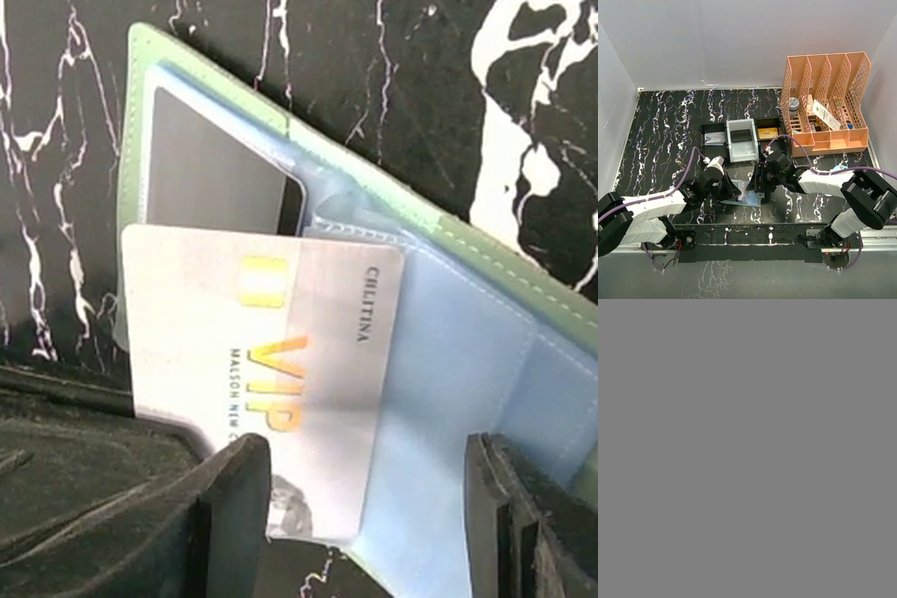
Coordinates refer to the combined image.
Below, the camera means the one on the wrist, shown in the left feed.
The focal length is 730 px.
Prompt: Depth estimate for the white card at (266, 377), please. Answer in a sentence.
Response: It's roughly 6 in from the lens.

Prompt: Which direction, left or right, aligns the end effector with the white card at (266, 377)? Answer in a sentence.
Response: For the white card at (266, 377), it's left.

